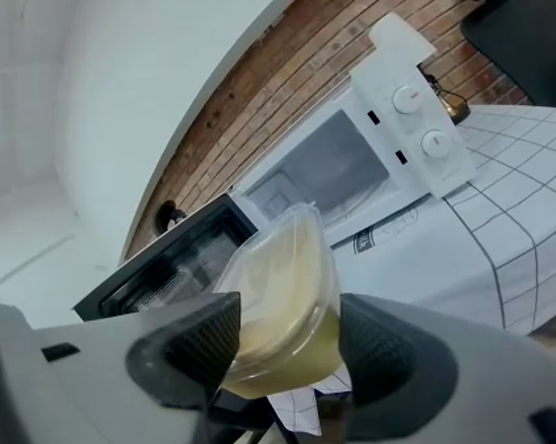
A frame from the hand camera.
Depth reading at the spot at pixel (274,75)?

0.672 meters.

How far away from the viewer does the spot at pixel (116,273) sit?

0.247 meters.

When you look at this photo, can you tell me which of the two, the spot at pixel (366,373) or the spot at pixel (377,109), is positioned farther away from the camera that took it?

The spot at pixel (377,109).

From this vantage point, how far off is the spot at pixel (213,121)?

0.874 meters.

